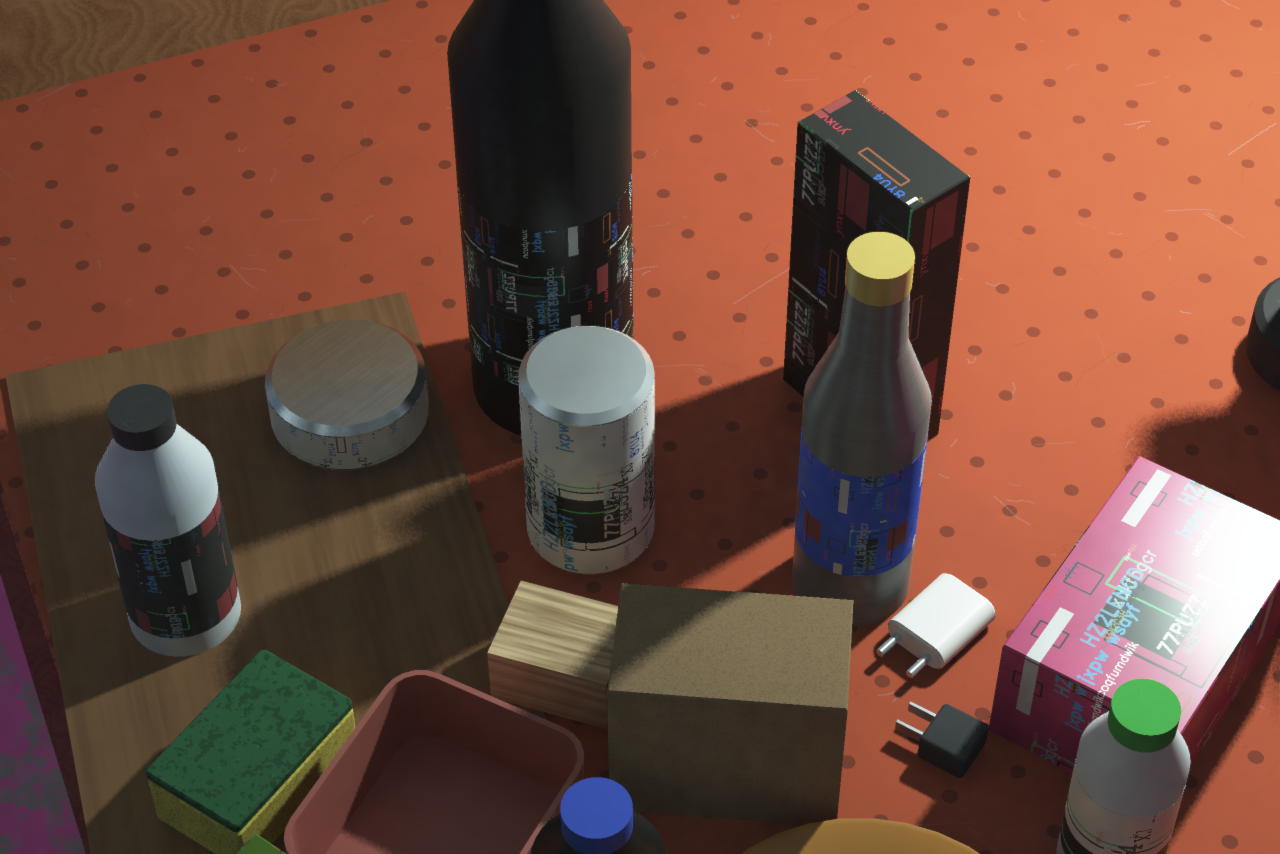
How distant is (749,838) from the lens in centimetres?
120.3

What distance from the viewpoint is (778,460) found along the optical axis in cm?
136.0

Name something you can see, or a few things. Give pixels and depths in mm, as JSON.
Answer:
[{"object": "bottle", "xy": [864, 442], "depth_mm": 1183}, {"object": "box", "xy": [1144, 614], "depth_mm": 1203}]

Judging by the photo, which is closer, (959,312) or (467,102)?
(467,102)

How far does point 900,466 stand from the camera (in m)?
1.201

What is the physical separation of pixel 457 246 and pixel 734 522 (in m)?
0.257

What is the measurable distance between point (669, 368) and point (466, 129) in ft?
0.757

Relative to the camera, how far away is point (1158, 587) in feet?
3.984

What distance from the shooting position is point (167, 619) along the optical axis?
1249mm

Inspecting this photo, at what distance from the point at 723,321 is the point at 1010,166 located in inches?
8.42

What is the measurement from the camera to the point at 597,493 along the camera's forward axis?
49.47 inches

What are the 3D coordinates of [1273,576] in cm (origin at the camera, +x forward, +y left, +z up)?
(121.8, -30.2, -7.1)

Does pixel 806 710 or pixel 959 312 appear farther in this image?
pixel 959 312

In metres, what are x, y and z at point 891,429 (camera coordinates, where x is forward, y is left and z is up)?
(1.181, -0.116, -0.001)

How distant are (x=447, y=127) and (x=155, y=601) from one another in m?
0.416

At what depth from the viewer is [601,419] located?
1219 mm

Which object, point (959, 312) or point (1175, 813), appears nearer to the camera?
point (1175, 813)

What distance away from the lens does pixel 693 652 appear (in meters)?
1.157
